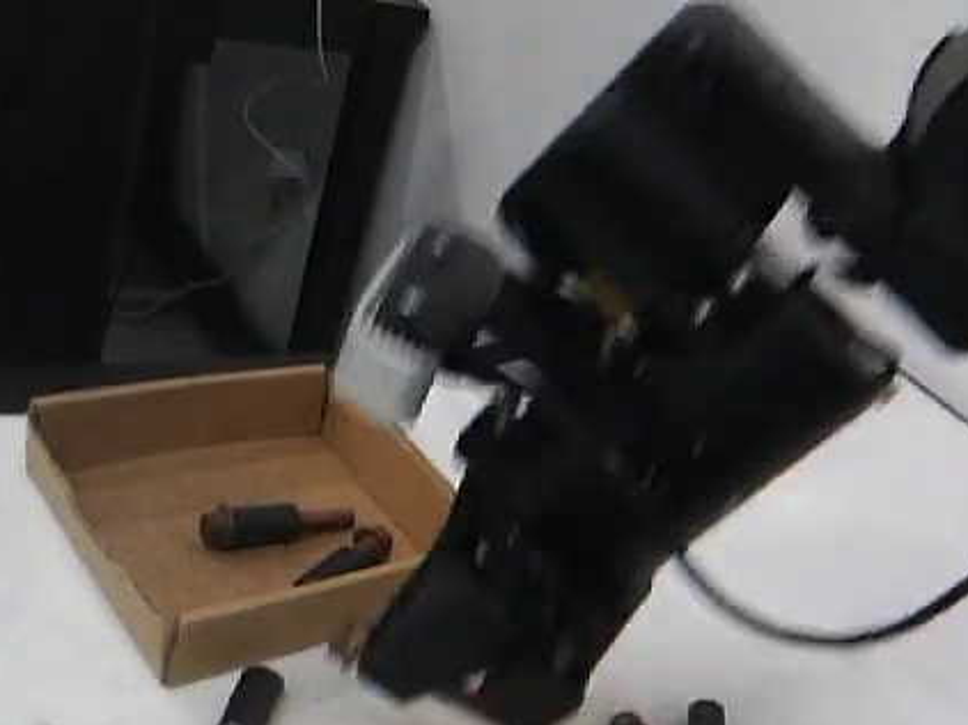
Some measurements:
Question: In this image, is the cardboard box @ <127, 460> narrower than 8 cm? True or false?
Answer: false

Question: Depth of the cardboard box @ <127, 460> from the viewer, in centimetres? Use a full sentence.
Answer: The image puts the cardboard box @ <127, 460> at a depth of 54.8 cm.

